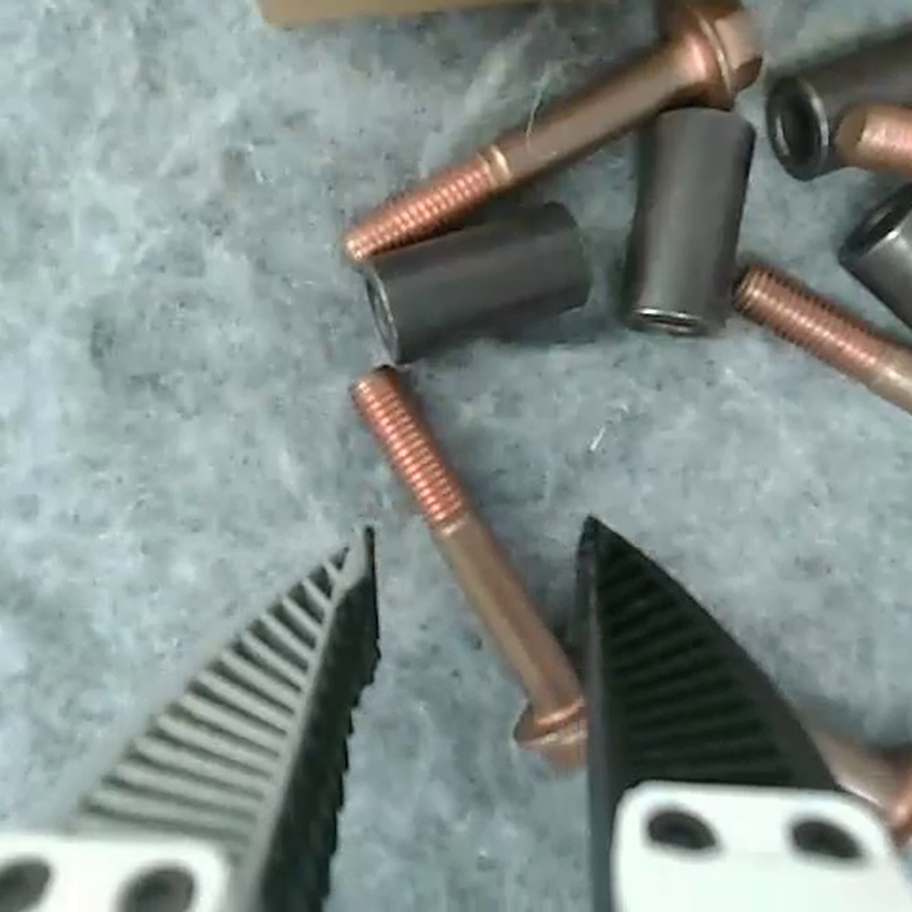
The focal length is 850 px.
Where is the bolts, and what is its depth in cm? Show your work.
Position in the image: (475, 551)
Edge pixels: (383, 369), (575, 764)
Size in the image = √((575 - 383)² + (764 - 369)²) = 439 px
Physical size ≈ 7.2 cm
Distance from the camera = focal length · physical size / size in the image = 850 · 7.2 / 439 = 13.9 cm
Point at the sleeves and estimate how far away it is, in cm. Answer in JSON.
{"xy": [479, 278], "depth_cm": 13.5}
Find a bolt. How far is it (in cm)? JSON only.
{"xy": [420, 468], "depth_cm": 14.1}
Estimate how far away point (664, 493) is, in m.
0.153
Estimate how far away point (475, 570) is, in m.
0.141
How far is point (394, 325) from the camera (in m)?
0.134
